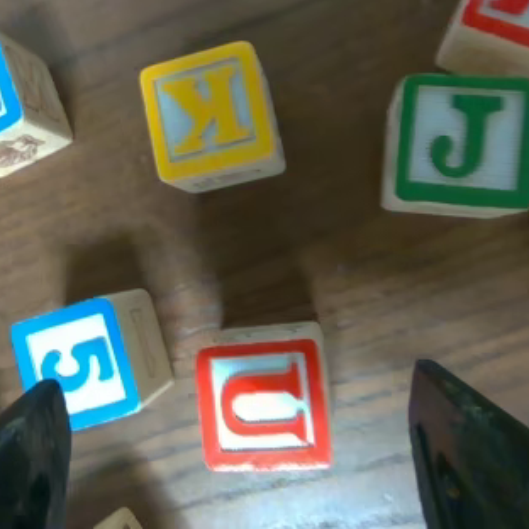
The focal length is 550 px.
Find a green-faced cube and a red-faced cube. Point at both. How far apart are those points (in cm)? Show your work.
Green-faced cube: at (463, 129), depth ≈ 12.4 cm
Red-faced cube: at (260, 373), depth ≈ 12.9 cm
Offset in the image plane ≈ 7.3 cm
Depth offset = 12.9 − 12.4 = 0.5 cm
Total distance = √(offset in the image plane² + depth offset²) = √(7.3² + 0.5²) = 7.3 cm
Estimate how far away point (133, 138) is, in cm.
17.2
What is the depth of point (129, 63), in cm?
17.4
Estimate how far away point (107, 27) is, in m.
0.176
